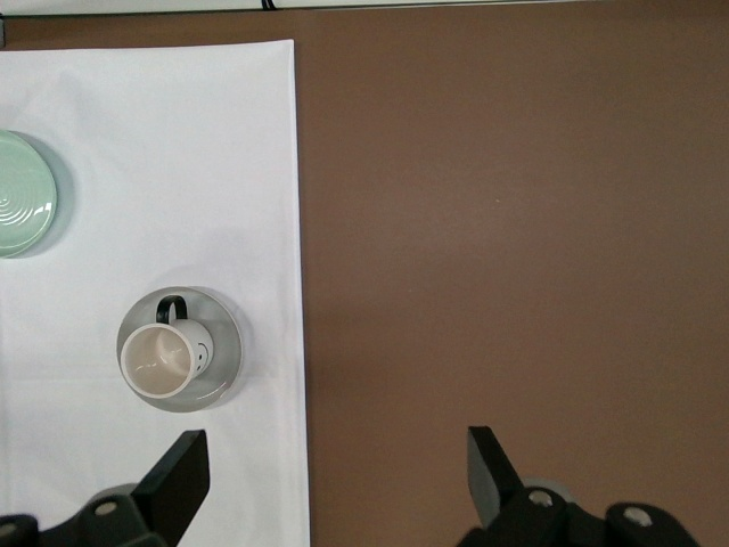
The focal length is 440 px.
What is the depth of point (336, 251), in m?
0.638
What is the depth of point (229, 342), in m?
0.641
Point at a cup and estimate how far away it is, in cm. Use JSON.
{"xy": [165, 353], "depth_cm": 59.7}
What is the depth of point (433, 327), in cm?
63.7
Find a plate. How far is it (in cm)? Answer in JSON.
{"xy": [29, 196], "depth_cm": 63.9}
